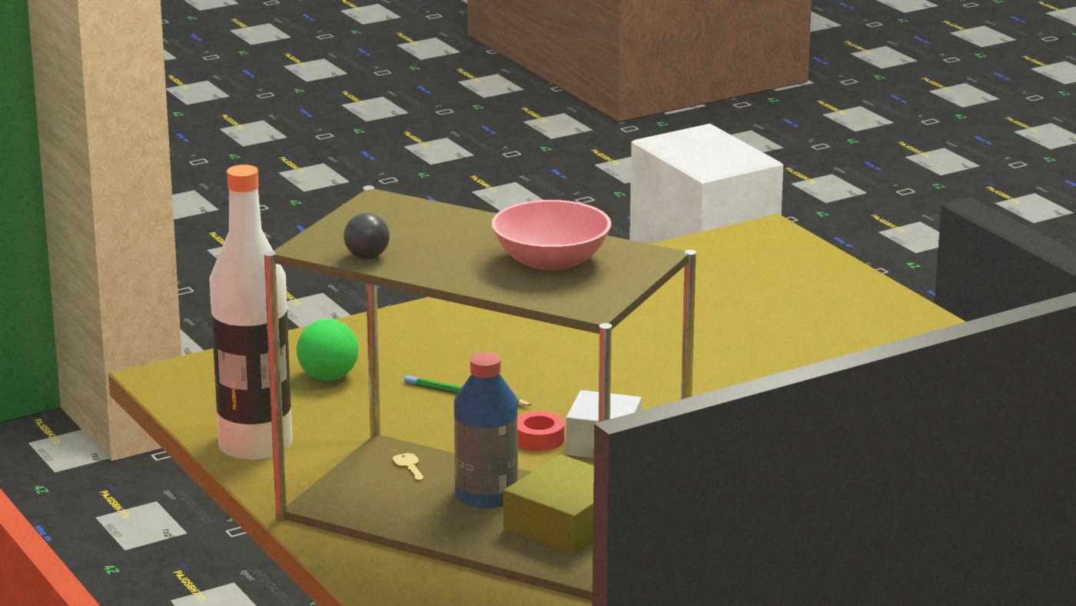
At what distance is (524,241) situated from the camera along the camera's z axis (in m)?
2.503

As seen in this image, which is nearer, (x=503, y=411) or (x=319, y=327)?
(x=503, y=411)

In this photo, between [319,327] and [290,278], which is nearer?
[319,327]

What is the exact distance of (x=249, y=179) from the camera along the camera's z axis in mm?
2627

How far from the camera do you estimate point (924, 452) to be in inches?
83.09

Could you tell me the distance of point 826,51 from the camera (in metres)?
6.207

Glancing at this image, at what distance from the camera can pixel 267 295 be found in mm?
2511

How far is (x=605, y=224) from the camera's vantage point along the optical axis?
2.478m

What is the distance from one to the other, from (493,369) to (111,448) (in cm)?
190.4

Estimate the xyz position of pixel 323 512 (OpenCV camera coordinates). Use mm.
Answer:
(-209, 204, 2608)

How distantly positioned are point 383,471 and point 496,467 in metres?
0.143

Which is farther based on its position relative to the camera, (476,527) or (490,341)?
(490,341)

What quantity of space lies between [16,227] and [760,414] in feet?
8.484

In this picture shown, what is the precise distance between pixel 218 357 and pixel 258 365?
0.044 meters

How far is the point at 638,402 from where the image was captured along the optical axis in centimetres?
274.8

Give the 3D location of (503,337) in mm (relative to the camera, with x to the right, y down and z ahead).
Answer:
(-39, 38, 2993)

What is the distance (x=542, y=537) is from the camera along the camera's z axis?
8.363 feet
